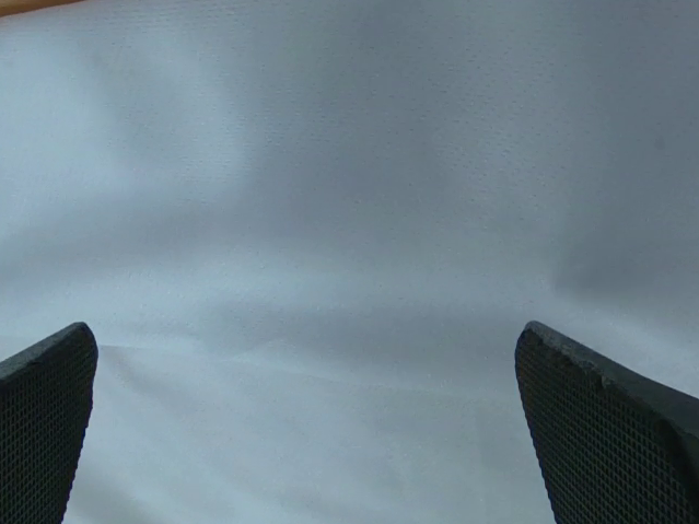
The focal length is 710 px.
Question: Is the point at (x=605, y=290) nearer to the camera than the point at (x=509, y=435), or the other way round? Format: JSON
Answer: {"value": "point at (x=605, y=290)"}

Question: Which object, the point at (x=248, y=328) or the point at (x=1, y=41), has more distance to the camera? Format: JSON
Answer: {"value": "point at (x=248, y=328)"}

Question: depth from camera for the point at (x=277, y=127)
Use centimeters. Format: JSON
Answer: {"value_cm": 16.7}

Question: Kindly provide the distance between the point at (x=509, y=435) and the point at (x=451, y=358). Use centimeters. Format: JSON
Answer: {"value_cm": 3.2}

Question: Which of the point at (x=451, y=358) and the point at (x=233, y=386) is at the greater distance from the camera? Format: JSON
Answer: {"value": "point at (x=233, y=386)"}

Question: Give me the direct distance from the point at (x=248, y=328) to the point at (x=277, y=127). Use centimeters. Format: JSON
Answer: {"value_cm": 7.2}

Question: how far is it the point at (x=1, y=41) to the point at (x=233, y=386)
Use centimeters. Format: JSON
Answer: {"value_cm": 12.6}

